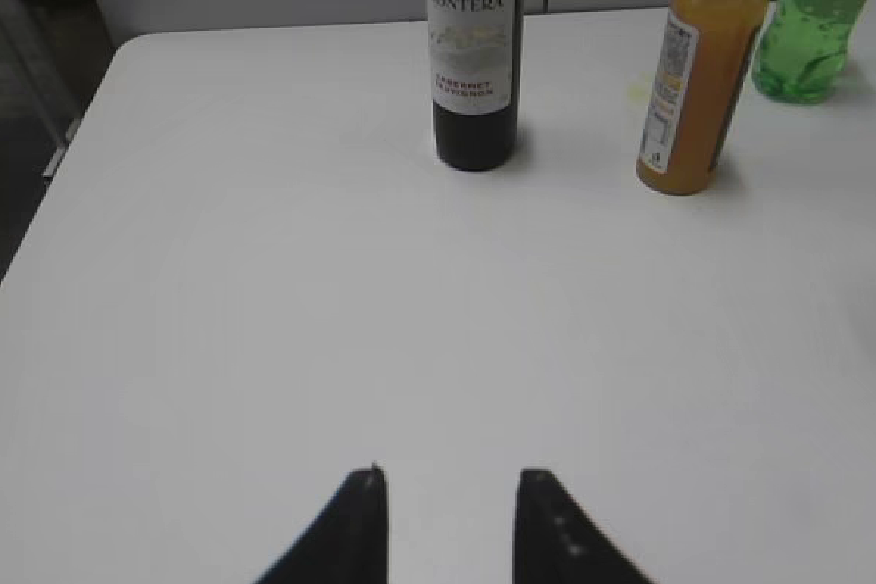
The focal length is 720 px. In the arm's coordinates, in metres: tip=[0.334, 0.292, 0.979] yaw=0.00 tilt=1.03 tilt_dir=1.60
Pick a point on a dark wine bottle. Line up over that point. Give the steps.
Dark wine bottle: at (473, 33)
Spot straight below the gripper: below the image
Offset right in the image: about 0.010 m
Offset up in the image: about 0.360 m
Image right, in the arm's axes = (cos(yaw), sin(yaw)) = (cos(0.00), sin(0.00)) = (1.000, 0.000)
Image up, in the arm's axes = (-sin(yaw), cos(yaw)) = (0.000, 1.000)
Move = offset right * image right + offset up * image up = 0.010 * (1.000, 0.000) + 0.360 * (0.000, 1.000) = (0.010, 0.360) m
Goal = tip + move = (0.334, 0.292) + (0.010, 0.360) = (0.344, 0.652) m
Length of the move = sqrt(0.010^2 + 0.360^2) = 0.360 m
Lined up before the move (within 0.02 m)? 0.360 >= 0.02, so no
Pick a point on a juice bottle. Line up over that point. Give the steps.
Juice bottle: at (708, 33)
Spot straight below the gripper: below the image
Offset right in the image: about 0.141 m
Offset up in the image: about 0.336 m
Image right, in the arm's axes = (cos(yaw), sin(yaw)) = (cos(0.00), sin(0.00)) = (1.000, 0.000)
Image up, in the arm's axes = (-sin(yaw), cos(yaw)) = (0.000, 1.000)
Move = offset right * image right + offset up * image up = 0.141 * (1.000, 0.000) + 0.336 * (0.000, 1.000) = (0.141, 0.336) m
Goal = tip + move = (0.334, 0.292) + (0.141, 0.336) = (0.475, 0.628) m
Length of the move = sqrt(0.141^2 + 0.336^2) = 0.364 m
Lined up before the move (within 0.02 m)? 0.364 >= 0.02, so no
